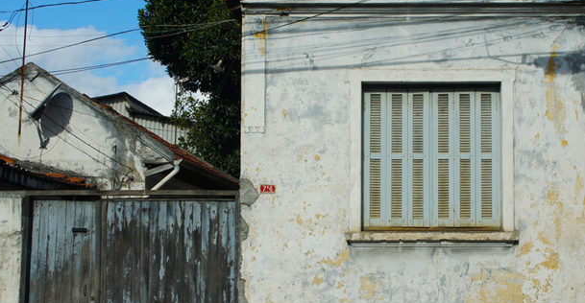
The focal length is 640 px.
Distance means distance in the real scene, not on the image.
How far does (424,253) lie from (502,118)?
5.61 ft

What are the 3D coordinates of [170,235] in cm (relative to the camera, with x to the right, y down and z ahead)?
(-134, 92, 698)

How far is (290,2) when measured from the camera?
277 inches

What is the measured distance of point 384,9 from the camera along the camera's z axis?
280 inches

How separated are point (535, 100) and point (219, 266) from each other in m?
3.88

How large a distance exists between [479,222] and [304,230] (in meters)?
1.93

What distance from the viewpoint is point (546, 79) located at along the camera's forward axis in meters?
7.11

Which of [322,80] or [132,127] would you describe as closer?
[322,80]

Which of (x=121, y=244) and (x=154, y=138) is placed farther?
(x=154, y=138)

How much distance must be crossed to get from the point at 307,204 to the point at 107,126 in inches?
215

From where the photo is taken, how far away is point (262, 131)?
6907mm

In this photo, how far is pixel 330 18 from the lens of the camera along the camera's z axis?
7.10 m

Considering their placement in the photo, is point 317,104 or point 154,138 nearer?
point 317,104

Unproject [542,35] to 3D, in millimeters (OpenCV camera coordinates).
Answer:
(2728, -1265, 7167)

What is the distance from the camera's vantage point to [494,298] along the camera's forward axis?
6.85m

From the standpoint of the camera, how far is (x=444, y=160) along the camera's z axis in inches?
282

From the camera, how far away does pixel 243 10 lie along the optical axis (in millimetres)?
7040

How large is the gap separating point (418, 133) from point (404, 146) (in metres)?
0.21

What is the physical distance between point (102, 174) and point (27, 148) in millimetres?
1570

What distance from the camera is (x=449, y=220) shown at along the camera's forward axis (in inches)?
279

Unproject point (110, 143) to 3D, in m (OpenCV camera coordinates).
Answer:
(-3.15, -0.14, 10.99)
